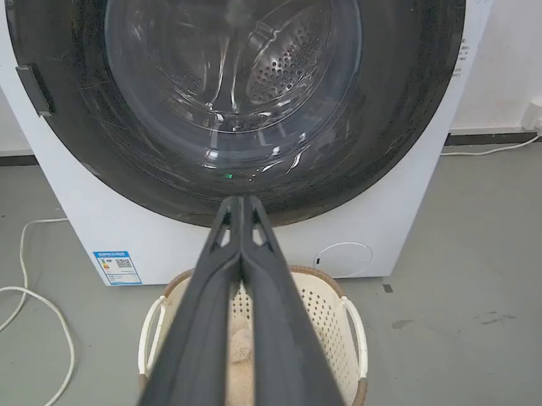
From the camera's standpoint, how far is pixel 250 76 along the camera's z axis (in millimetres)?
408

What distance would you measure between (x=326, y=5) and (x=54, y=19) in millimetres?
301

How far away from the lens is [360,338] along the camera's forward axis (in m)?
0.421

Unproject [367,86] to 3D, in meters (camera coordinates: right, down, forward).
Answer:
(0.111, -0.136, 0.359)

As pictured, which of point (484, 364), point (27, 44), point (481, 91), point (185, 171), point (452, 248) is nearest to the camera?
point (27, 44)

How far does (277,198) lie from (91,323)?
477 mm

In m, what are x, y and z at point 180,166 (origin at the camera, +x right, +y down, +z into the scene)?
(-0.133, -0.053, 0.433)

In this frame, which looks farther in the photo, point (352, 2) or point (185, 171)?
point (185, 171)

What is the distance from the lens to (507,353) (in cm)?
57.6

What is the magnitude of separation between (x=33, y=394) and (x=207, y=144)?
1.747 ft

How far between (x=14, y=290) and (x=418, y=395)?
84.6cm

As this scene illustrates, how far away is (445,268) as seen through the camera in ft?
2.348

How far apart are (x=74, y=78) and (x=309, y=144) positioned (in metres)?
0.307

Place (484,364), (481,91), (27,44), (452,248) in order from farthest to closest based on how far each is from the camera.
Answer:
(481,91), (452,248), (484,364), (27,44)

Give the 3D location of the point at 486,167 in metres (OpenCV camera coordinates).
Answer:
(0.677, -0.113, 0.996)

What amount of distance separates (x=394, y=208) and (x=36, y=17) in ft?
1.813

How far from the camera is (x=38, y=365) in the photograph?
1.777 ft

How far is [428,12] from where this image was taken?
308mm

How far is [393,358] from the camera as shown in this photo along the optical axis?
0.571 metres

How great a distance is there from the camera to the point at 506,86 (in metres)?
0.958

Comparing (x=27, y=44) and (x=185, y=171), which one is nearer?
(x=27, y=44)

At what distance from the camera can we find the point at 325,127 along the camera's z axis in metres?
0.427

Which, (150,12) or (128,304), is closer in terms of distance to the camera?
(150,12)
